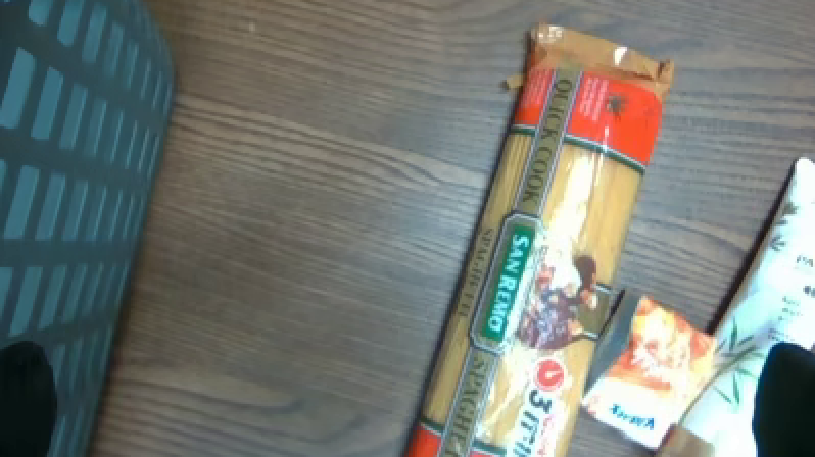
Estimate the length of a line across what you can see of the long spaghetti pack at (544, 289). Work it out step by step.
Actual span ~ 8.5 cm
Opposite edges: (467, 266), (609, 309)
Span in the image = sqrt((609 - 467)**2 + (309 - 266)**2) = 148 px
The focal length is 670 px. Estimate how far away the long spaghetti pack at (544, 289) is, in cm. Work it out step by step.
Distance from the camera = focal length * actual span / span in the image = 670 * 8.5 / 148 = 38.5 cm
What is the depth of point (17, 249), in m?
0.24
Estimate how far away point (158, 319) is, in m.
0.40
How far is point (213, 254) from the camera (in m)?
0.41
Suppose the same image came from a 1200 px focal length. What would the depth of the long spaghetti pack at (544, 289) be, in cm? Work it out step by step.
Distance from the camera = focal length * actual span / span in the image = 1200 * 8.5 / 148 = 68.9 cm
